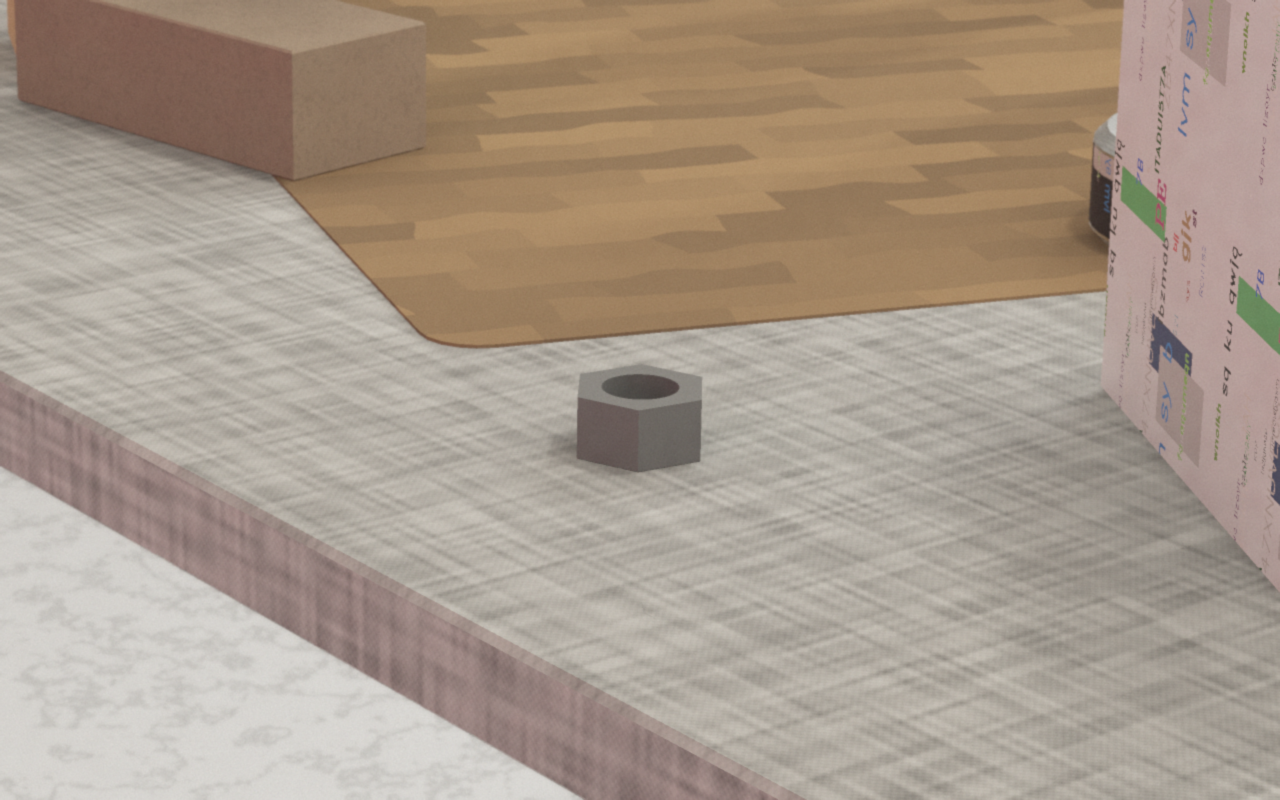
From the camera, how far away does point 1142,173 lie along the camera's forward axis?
99.9cm

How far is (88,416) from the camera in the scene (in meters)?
1.01

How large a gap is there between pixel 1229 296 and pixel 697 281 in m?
0.23

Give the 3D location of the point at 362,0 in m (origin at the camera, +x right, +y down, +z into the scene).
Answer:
(-0.107, -0.153, 1.461)

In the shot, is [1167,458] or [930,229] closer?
[1167,458]

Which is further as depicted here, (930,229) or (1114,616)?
(930,229)

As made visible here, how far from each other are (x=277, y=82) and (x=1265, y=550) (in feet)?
1.39

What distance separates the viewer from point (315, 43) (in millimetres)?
1216

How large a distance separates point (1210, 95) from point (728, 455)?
156 mm

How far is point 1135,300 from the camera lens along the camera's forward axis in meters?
1.01

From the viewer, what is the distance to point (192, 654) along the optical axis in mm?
2845

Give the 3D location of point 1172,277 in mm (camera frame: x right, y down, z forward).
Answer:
(137, -31, 977)

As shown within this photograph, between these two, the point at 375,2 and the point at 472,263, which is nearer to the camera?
the point at 472,263

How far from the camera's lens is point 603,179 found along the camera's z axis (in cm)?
123.0

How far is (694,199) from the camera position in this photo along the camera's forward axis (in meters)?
1.21

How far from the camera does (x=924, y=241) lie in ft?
3.84

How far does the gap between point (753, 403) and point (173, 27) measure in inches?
12.13
